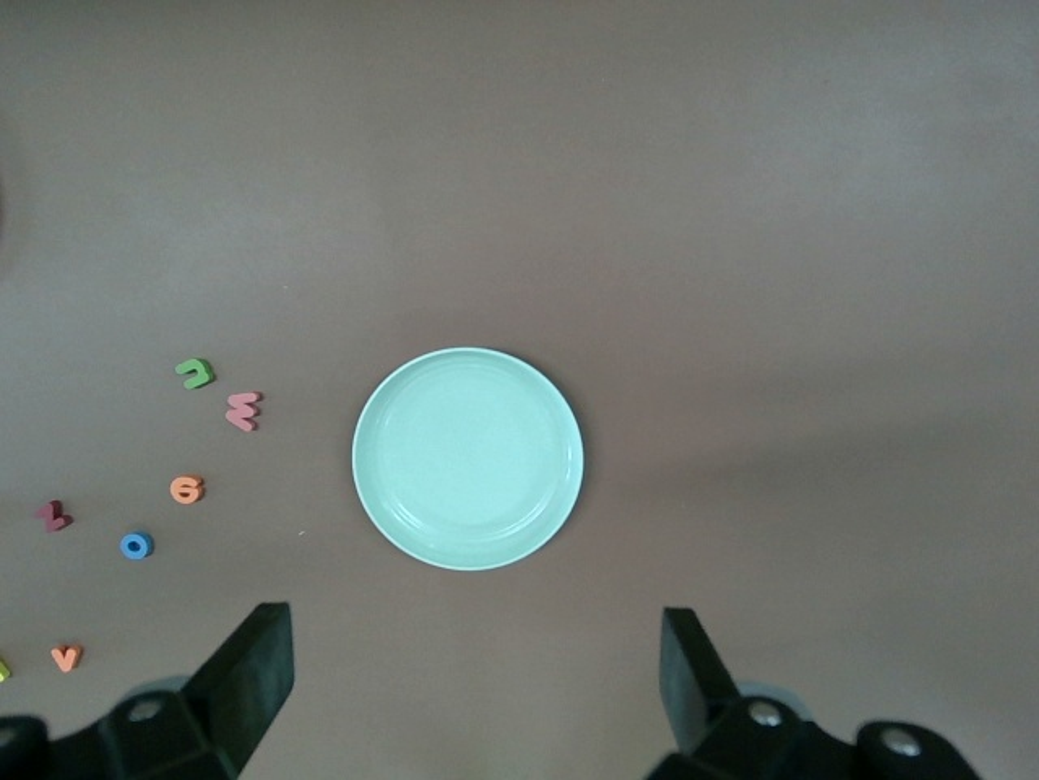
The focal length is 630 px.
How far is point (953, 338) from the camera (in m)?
0.54
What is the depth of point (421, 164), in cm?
51.8
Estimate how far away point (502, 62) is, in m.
0.50
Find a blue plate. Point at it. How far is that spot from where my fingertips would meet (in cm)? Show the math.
Where the fingertips would meet: pixel (482, 621), depth: about 16.4 cm
Blue plate: pixel (466, 439), depth: about 55.6 cm
Forward = object depth - fingertip depth = 55.6 - 16.4 = 39.2 cm
Right of the fingertips: about -3.9 cm
Down from the fingertips: about -1.8 cm
Distance = sqrt(forward^2 + right^2 + down^2) = sqrt(39.2^2 + (-3.9)^2 + (-1.8)^2) = 39.4 cm
